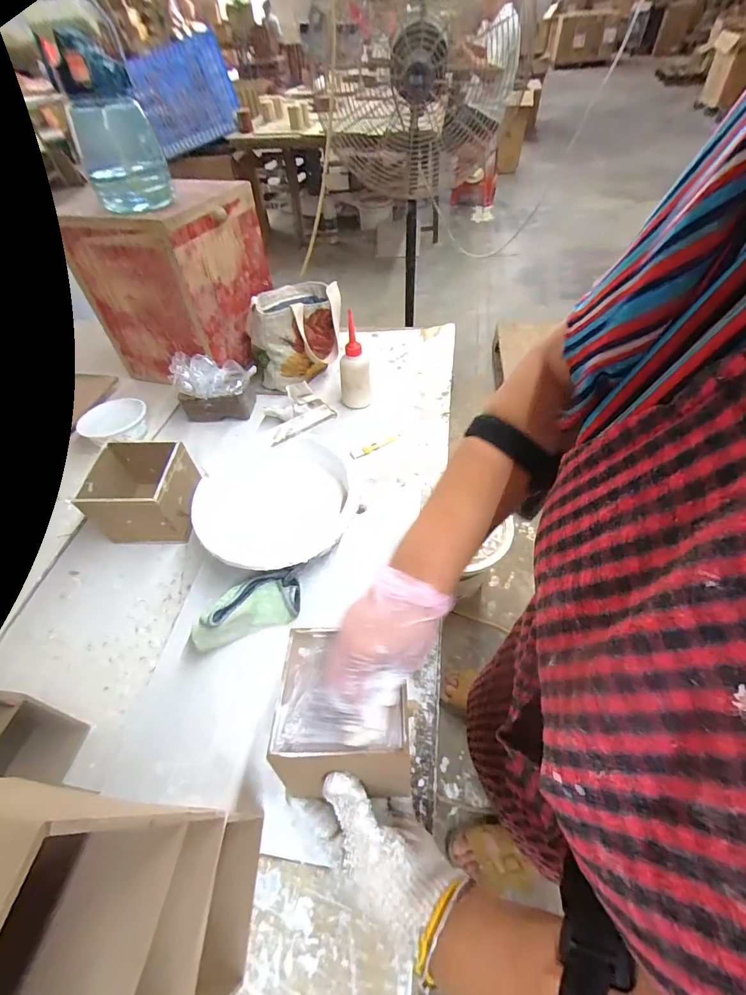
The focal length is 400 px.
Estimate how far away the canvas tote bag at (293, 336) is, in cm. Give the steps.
Edge pixels: (284, 286), (284, 391)
Actual size ≈ 21.4 cm
Size in pixels = 391 − 286 = 105 px
Depth = focal length × actual size ÷ size in pixels = 400 × 21.4 ÷ 105 = 81.5 cm
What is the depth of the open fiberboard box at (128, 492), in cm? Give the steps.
Edge pixels: (75, 495), (193, 495)
Actual size ≈ 17.4 cm
Size in pixels = 193 − 75 = 118 px
Depth = focal length × actual size ÷ size in pixels = 400 × 17.4 ÷ 118 = 59.0 cm
